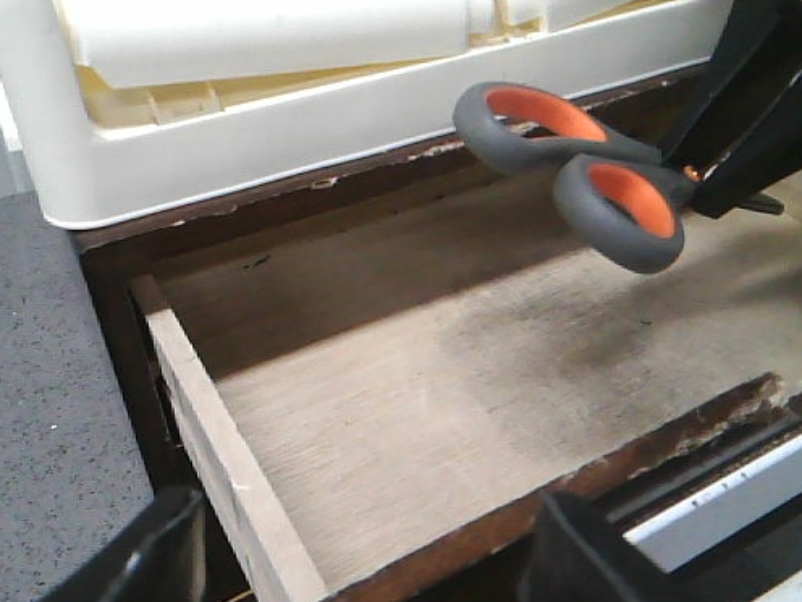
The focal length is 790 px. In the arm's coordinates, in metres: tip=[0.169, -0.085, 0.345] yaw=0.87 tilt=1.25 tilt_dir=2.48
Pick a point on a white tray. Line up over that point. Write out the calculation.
White tray: pixel (337, 107)
Where the gripper would land: below the picture
Error right in the picture: about -0.012 m
Error up in the picture: about 0.185 m
Picture right, in the arm's axes = (cos(yaw), sin(yaw)) = (cos(0.87), sin(0.87)) = (0.645, 0.764)
Picture up, in the arm's axes = (-sin(yaw), cos(yaw)) = (-0.764, 0.645)
Move = error right * picture right + error up * picture up = -0.012 * (0.645, 0.764) + 0.185 * (-0.764, 0.645) = (-0.149, 0.110) m
Goal = tip + move = (0.169, -0.085) + (-0.149, 0.110) = (0.020, 0.025) m
Distance to move = sqrt((-0.149)^2 + 0.110^2) = 0.185 m
Lined up already (within 0.02 m)? 0.185 >= 0.02, so no
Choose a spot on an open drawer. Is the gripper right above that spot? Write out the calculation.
Open drawer: pixel (497, 368)
Where the gripper would land: below the picture
Error right in the picture: about 0.045 m
Error up in the picture: about 0.176 m
Picture right, in the arm's axes = (cos(yaw), sin(yaw)) = (cos(0.87), sin(0.87)) = (0.645, 0.764)
Picture up, in the arm's axes = (-sin(yaw), cos(yaw)) = (-0.764, 0.645)
Move = error right * picture right + error up * picture up = 0.045 * (0.645, 0.764) + 0.176 * (-0.764, 0.645) = (-0.105, 0.148) m
Goal = tip + move = (0.169, -0.085) + (-0.105, 0.148) = (0.064, 0.063) m
Distance to move = sqrt((-0.105)^2 + 0.148^2) = 0.181 m
Lined up (within 0.02 m)? 0.181 >= 0.02, so no
